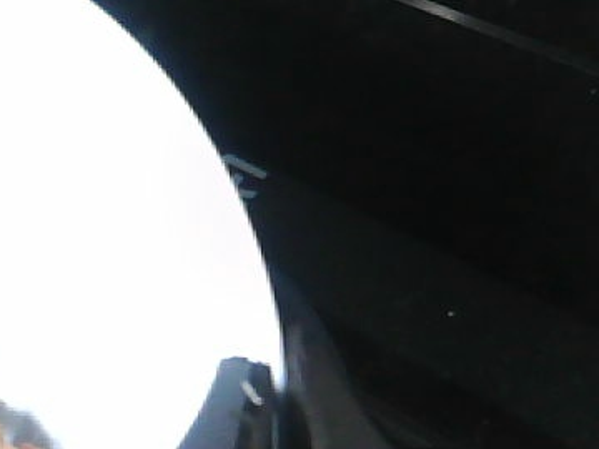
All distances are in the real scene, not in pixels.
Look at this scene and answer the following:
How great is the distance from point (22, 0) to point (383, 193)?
113 mm

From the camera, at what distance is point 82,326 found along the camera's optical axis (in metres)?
0.145

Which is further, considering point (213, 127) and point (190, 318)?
point (213, 127)

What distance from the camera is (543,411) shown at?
187mm

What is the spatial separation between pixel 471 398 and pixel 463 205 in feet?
0.151

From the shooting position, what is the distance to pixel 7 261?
0.150 metres

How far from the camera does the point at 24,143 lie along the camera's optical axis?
13.7cm

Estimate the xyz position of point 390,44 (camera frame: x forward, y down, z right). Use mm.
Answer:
(217, -48, 24)

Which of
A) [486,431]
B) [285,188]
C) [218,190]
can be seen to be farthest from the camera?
[285,188]

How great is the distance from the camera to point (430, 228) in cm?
20.3

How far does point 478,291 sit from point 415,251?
1.7 centimetres

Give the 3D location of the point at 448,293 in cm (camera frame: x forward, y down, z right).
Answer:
(19.7, 1.6, 3.5)

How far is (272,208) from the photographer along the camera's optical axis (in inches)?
8.24

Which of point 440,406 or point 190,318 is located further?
point 440,406

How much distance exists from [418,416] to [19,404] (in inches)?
3.46

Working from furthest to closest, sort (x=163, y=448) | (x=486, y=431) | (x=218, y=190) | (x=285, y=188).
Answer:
(x=285, y=188) > (x=486, y=431) > (x=163, y=448) > (x=218, y=190)

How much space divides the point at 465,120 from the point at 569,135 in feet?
0.083

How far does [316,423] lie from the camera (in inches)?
3.63

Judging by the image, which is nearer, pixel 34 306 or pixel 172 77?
pixel 34 306

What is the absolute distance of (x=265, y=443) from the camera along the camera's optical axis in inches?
3.60

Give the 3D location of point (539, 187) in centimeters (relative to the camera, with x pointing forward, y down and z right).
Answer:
(20.2, -0.9, 5.8)

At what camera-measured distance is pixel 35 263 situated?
0.147m
